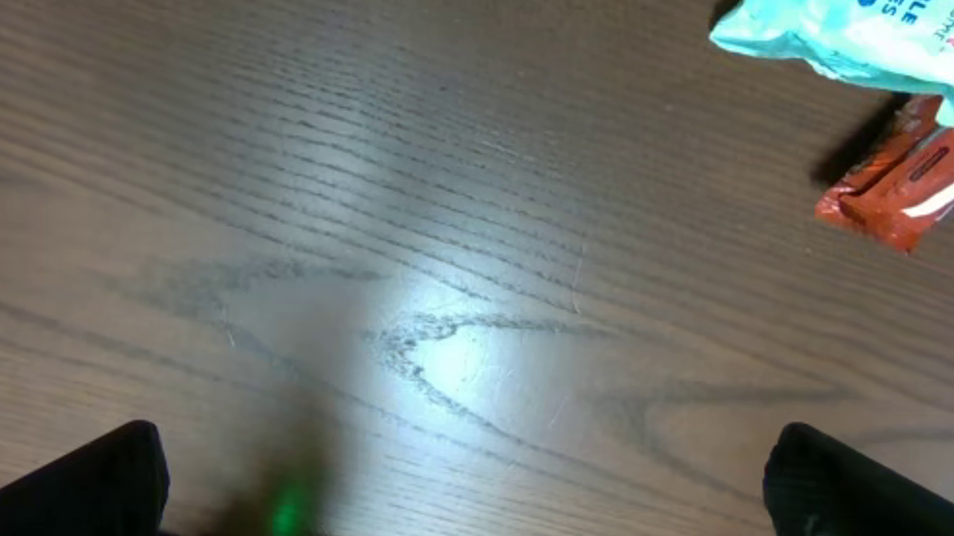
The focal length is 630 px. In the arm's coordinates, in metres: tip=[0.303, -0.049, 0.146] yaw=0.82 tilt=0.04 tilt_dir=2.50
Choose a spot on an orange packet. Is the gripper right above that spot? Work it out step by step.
Orange packet: pixel (898, 192)
Where the gripper would land: (463, 154)
Error right in the picture ≈ 0.157 m
Error up in the picture ≈ -0.004 m
Picture right, in the arm's axes = (cos(yaw), sin(yaw)) = (cos(0.82), sin(0.82)) = (0.682, 0.731)
Picture up, in the arm's axes = (-sin(yaw), cos(yaw)) = (-0.731, 0.682)
Move = error right × picture right + error up × picture up = 0.157 × (0.682, 0.731) + (-0.004) × (-0.731, 0.682) = (0.110, 0.112) m
Goal = tip + move = (0.303, -0.049) + (0.110, 0.112) = (0.413, 0.063) m
Distance to move = √(0.110² + 0.112²) = 0.157 m
Lined up (within 0.02 m)? 0.157 ≥ 0.02, so no
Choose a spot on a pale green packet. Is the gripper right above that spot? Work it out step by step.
Pale green packet: pixel (891, 14)
Where the gripper would land: (463, 154)
Error right in the picture ≈ 0.126 m
Error up in the picture ≈ 0.056 m
Picture right, in the arm's axes = (cos(yaw), sin(yaw)) = (cos(0.82), sin(0.82)) = (0.682, 0.731)
Picture up, in the arm's axes = (-sin(yaw), cos(yaw)) = (-0.731, 0.682)
Move = error right × picture right + error up × picture up = 0.126 × (0.682, 0.731) + 0.056 × (-0.731, 0.682) = (0.045, 0.130) m
Goal = tip + move = (0.303, -0.049) + (0.045, 0.130) = (0.348, 0.081) m
Distance to move = √(0.045² + 0.130²) = 0.138 m
Lined up (within 0.02 m)? 0.138 ≥ 0.02, so no
